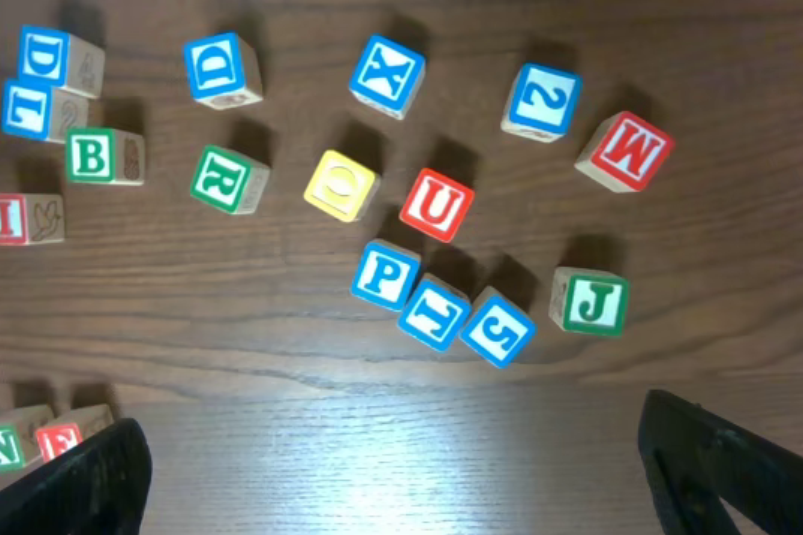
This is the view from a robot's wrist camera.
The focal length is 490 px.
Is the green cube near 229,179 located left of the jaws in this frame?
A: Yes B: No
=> A: Yes
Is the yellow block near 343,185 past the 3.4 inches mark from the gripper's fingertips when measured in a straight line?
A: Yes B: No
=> A: Yes
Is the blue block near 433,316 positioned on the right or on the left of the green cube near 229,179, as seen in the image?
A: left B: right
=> B: right
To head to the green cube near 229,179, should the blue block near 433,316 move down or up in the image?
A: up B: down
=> A: up
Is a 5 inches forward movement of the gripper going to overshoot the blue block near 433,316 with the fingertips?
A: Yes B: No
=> B: No
